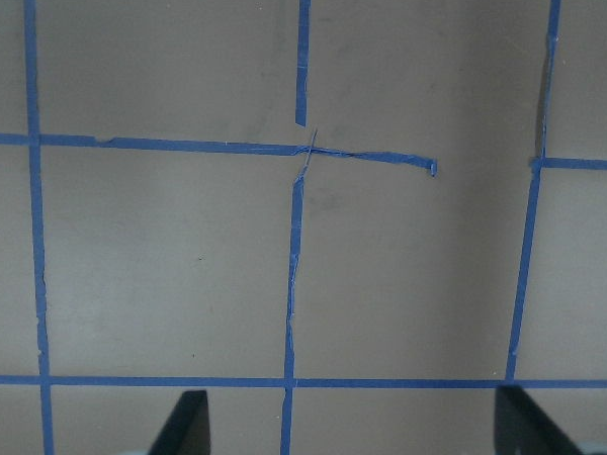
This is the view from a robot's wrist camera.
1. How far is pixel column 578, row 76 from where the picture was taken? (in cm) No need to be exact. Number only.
44
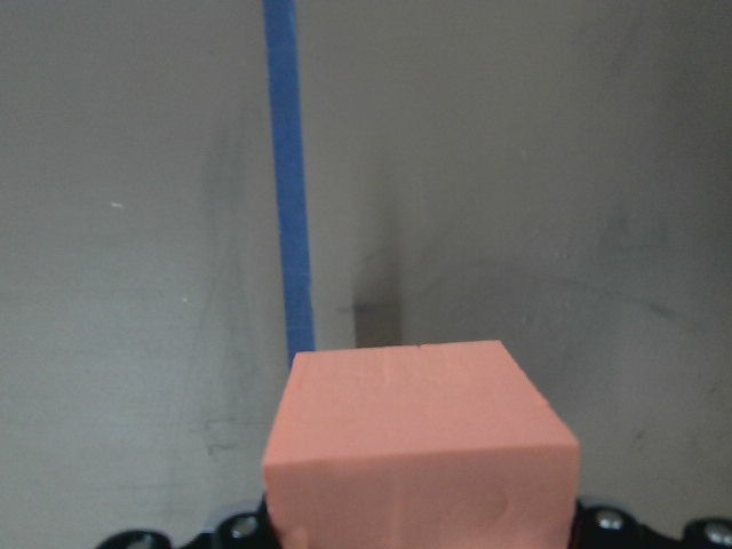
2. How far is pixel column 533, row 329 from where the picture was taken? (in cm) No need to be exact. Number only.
19
